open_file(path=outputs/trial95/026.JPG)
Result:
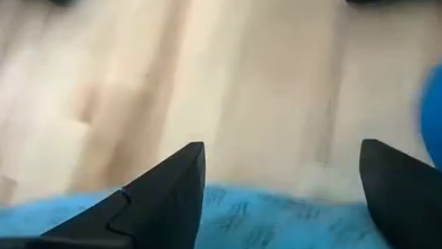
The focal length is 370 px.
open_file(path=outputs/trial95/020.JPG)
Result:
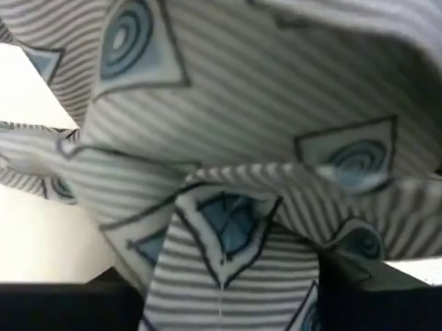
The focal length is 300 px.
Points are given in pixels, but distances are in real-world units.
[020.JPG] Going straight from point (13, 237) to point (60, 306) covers 0.135 m.
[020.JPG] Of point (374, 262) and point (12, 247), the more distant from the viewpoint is point (12, 247).
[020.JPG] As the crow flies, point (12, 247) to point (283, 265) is 0.139 m.
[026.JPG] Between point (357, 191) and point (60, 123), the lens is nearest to point (357, 191).
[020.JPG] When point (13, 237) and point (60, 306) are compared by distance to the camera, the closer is point (60, 306).
